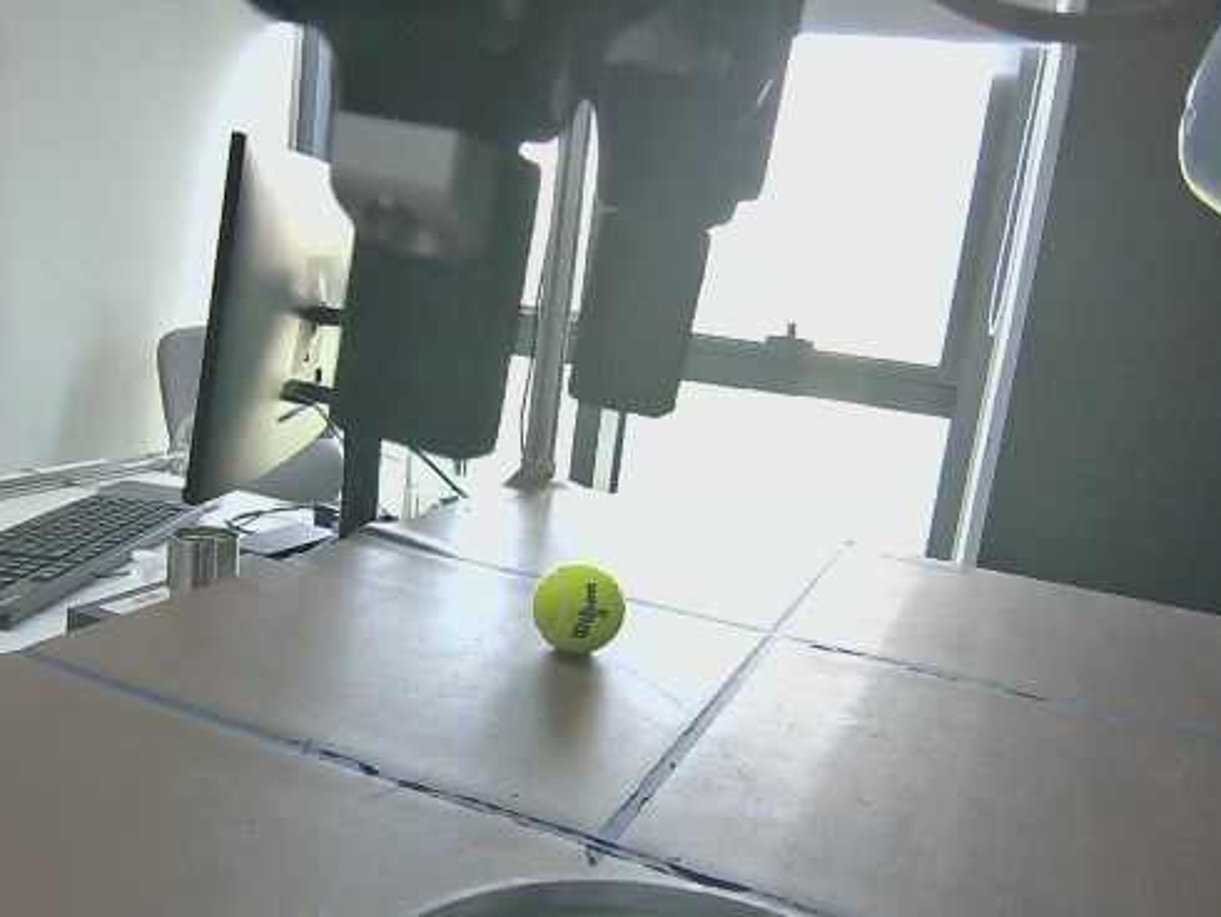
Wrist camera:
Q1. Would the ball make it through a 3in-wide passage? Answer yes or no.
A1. Yes.

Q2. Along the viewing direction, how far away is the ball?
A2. ~32.3in.

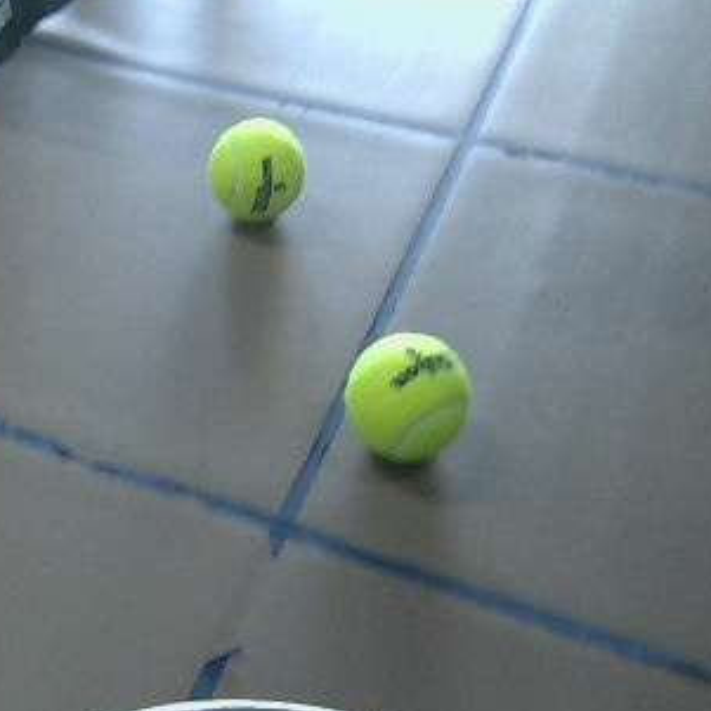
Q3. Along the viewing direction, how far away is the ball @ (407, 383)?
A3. ~23.0in.

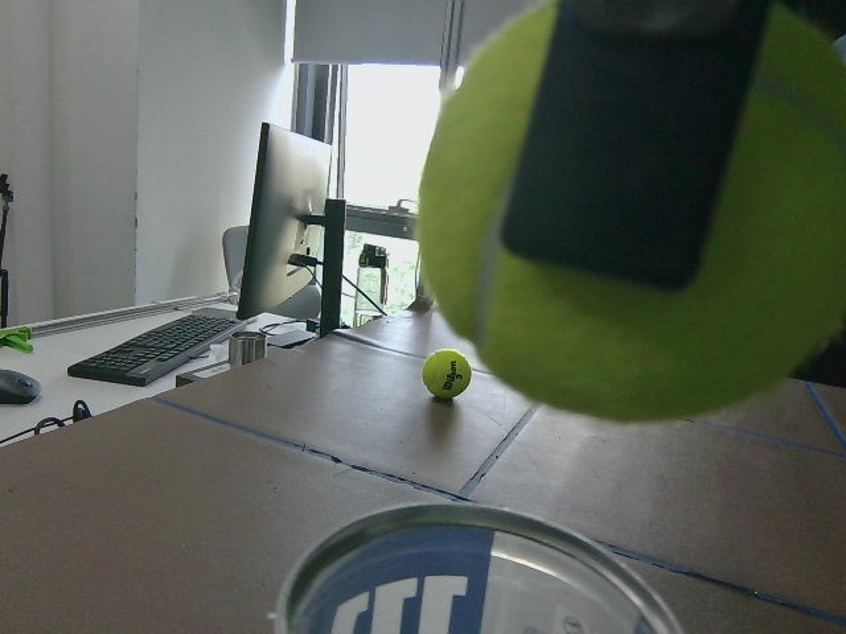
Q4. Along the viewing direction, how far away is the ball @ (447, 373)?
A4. ~32.3in.

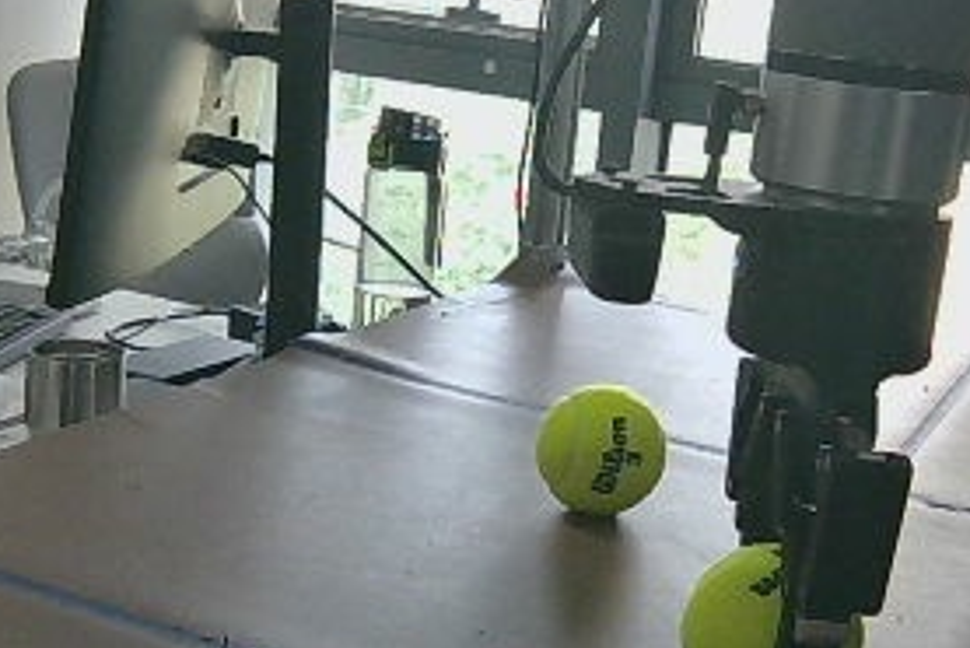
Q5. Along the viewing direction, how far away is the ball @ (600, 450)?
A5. ~32.3in.

